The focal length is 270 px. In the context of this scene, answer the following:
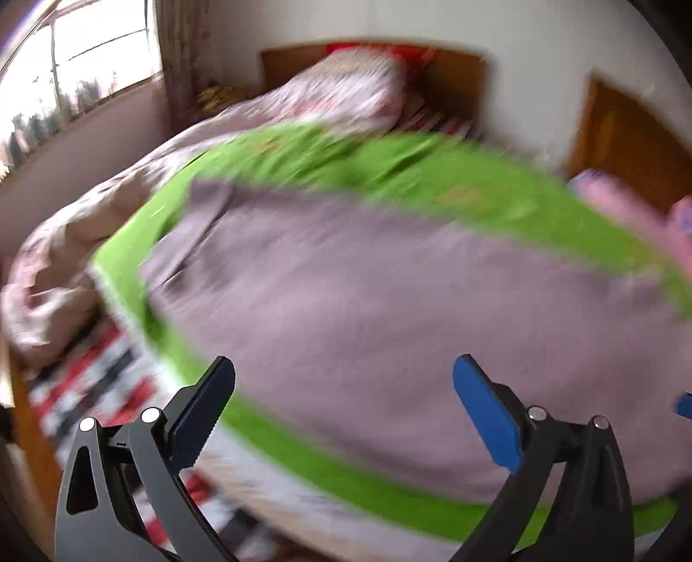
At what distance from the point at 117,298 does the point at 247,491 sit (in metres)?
0.26

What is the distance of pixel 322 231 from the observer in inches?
8.18

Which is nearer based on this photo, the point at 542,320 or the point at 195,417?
the point at 195,417

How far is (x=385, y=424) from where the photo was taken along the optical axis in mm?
121

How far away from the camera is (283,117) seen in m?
1.01

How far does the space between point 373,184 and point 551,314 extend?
226mm

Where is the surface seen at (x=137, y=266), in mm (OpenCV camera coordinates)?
(-228, -21, 229)

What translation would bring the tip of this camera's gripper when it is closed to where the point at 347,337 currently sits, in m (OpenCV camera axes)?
(0.002, -0.004, 0.022)

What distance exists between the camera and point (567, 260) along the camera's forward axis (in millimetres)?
188

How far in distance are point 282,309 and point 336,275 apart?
0.143ft

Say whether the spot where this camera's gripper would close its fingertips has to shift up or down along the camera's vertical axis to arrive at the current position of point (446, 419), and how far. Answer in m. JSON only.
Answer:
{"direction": "down", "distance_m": 0.036}

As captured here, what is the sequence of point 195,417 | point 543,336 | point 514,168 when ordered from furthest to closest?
point 514,168, point 543,336, point 195,417

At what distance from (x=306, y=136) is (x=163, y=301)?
1.020ft

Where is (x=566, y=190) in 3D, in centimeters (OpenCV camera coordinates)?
(41.4, -17.6, 34.9)

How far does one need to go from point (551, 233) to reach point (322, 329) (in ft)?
0.97

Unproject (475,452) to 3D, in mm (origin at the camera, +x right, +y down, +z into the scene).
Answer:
(69, 88, 108)

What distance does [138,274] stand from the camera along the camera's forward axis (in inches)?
8.74

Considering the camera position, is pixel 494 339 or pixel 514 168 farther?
pixel 514 168

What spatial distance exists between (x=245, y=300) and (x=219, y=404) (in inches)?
3.62

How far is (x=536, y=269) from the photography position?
0.597 feet

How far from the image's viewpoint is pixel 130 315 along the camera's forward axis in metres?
0.20

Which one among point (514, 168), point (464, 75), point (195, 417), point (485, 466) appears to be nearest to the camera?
point (195, 417)

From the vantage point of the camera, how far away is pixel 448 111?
1.18m

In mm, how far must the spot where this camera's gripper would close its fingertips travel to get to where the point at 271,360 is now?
46

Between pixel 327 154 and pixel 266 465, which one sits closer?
pixel 266 465

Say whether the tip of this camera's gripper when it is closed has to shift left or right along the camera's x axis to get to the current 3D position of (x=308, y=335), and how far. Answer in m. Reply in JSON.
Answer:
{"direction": "left", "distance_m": 0.021}

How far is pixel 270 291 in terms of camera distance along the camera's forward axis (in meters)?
0.18
